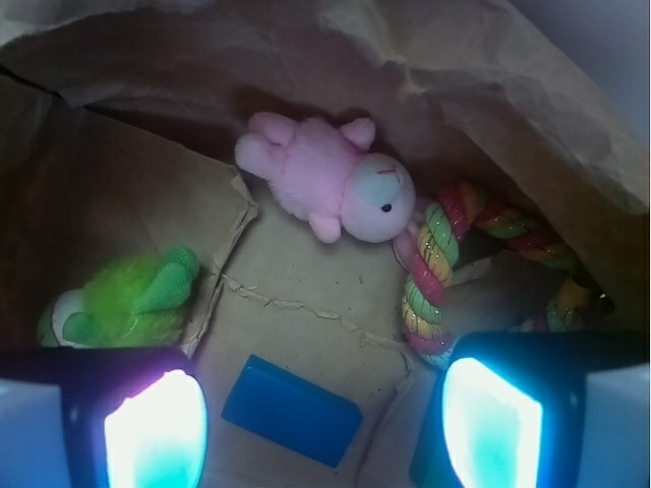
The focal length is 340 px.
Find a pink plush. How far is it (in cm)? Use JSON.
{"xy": [317, 167], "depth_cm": 13.8}
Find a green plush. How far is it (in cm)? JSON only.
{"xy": [132, 305], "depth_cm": 12.7}
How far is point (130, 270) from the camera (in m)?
0.136
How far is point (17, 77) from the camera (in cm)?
11.6
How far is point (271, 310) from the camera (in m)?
0.169
